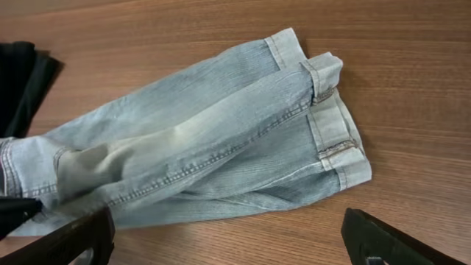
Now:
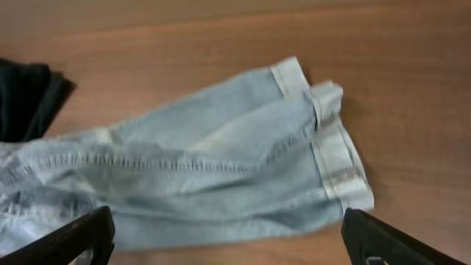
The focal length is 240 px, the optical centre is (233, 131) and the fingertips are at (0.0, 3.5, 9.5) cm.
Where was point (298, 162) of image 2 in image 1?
[293, 135]
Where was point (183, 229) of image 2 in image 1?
[180, 206]
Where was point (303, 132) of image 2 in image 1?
[299, 105]
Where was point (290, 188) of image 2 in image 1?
[285, 162]
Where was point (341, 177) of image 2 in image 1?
[338, 150]
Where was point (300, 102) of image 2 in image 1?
[297, 75]
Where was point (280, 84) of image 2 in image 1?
[275, 56]
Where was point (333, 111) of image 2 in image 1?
[331, 83]
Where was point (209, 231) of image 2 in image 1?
[205, 208]
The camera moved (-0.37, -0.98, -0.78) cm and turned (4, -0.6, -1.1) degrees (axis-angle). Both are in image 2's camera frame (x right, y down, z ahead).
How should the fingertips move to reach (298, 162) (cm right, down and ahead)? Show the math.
Match in image 1: (293, 135)
Lens distortion: small
Corrected for the turn = (293, 135) rotated by (-4, 0.6, 1.1) degrees = (296, 153)
Disparity in y = 153 − 162 = -9 px, too small to triangulate
Estimated depth ≈ 26.0 cm
Right of the camera = (x − centre x) × depth / focal length = (298 − 233) × 26.0 / 240 = 7.0 cm
Down from the camera = (y − centre y) × depth / focal length = (162 − 131) × 26.0 / 240 = 3.4 cm
Offset = (right, down, depth) − fingertips = (7.0, 3.4, 26.0) − (0.0, 3.5, 9.5) = (7.0, -0.1, 16.5) cm
Would the fingertips close on that exact spot? no
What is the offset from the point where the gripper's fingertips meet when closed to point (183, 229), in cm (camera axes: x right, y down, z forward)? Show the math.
Match in image 1: (180, 206)
Lens distortion: small
Corrected for the turn = (180, 206) rotated by (-4, 0.6, 1.1) degrees = (180, 224)
Disparity in y = 224 − 229 = -5 px, too small to triangulate
Estimated depth ≈ 26.7 cm
Right of the camera = (x − centre x) × depth / focal length = (183 − 233) × 26.7 / 240 = -5.6 cm
Down from the camera = (y − centre y) × depth / focal length = (229 − 131) × 26.7 / 240 = 10.9 cm
Offset = (right, down, depth) − fingertips = (-5.6, 10.9, 26.7) − (0.0, 3.5, 9.5) = (-5.6, 7.4, 17.2) cm
Would the fingertips close on that exact spot? no
